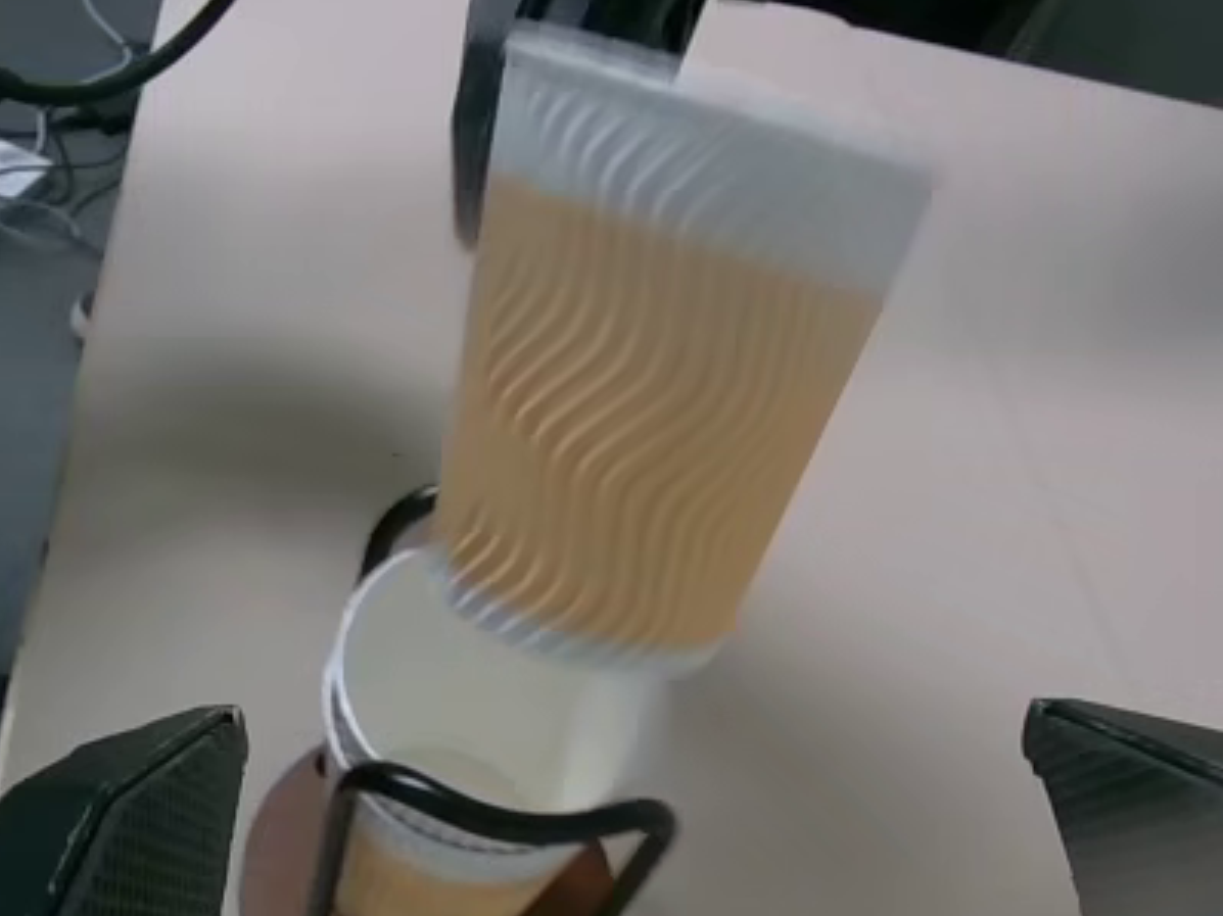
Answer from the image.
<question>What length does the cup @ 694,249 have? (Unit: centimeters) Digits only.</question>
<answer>8.9</answer>
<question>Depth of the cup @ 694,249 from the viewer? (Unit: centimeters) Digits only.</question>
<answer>16.3</answer>
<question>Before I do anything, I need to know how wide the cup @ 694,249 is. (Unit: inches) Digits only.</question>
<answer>2.2</answer>
